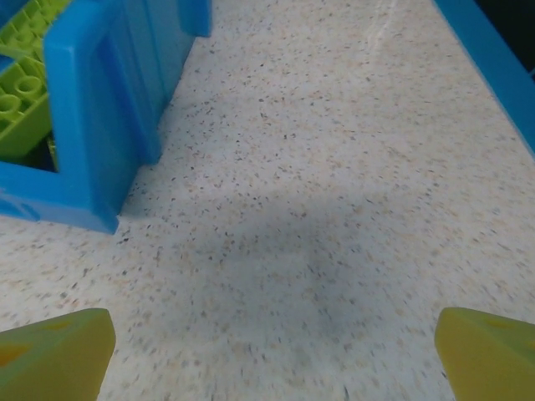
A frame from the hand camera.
Does the green legos at pixel column 22, row 92 lie on the left-hand or right-hand side of the gripper? left
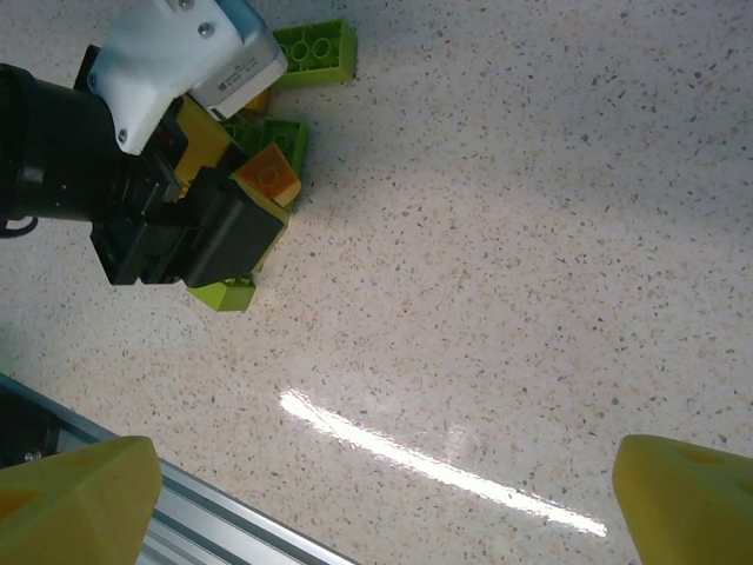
Does the green brick at pixel column 312, row 53 lie on the left-hand or right-hand side of the gripper? left
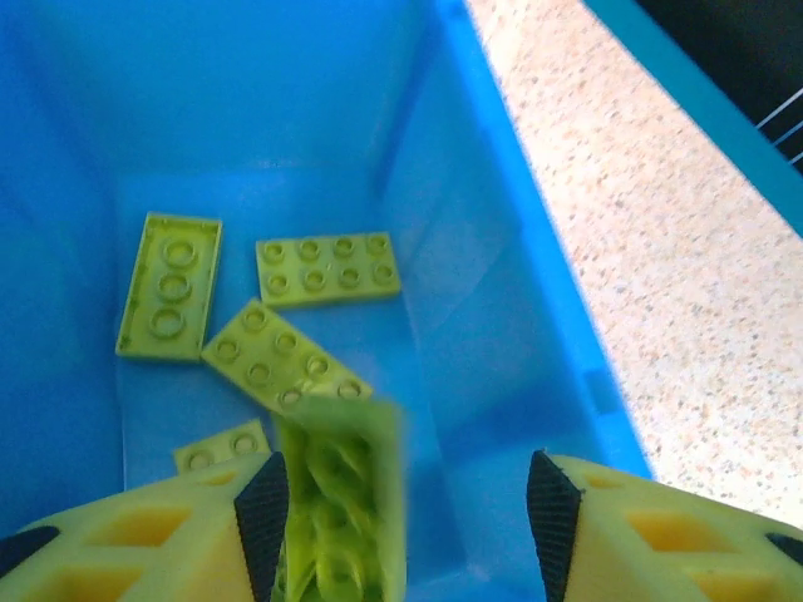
Does the tray at pixel column 502, row 252 lie on the left-hand or right-hand side of the gripper? right
